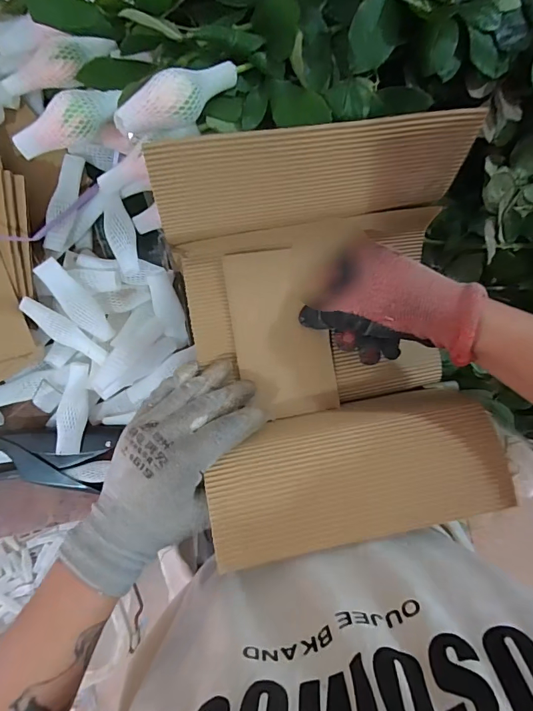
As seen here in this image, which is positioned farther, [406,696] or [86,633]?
[86,633]

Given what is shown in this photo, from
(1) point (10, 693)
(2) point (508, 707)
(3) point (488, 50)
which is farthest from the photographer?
(3) point (488, 50)

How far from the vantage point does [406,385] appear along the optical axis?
1.213 feet

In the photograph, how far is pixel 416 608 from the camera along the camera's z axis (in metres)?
0.216

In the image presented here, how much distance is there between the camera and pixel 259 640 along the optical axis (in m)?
0.227

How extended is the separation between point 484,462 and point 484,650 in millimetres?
132

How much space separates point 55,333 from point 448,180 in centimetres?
36.1

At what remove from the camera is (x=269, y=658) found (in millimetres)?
215

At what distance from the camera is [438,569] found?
250 millimetres

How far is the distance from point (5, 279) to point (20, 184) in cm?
8.8

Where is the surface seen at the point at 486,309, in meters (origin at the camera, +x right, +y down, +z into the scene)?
(0.138, -0.029, 0.263)

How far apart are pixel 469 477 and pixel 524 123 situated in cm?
39.0

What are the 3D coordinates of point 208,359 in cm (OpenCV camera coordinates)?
(-4.7, 0.3, 34.1)

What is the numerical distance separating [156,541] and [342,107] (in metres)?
0.334

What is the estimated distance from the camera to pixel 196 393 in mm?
313

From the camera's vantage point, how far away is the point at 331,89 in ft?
1.006

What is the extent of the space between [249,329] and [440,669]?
242 millimetres

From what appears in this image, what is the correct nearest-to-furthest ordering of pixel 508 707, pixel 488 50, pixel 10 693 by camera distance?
pixel 508 707
pixel 10 693
pixel 488 50

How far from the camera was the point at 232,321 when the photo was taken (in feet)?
1.116

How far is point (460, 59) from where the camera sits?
1.139ft

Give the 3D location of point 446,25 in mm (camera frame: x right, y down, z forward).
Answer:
(144, -263, 334)

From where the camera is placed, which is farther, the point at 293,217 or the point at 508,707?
the point at 293,217

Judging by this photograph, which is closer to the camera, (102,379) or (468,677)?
(468,677)
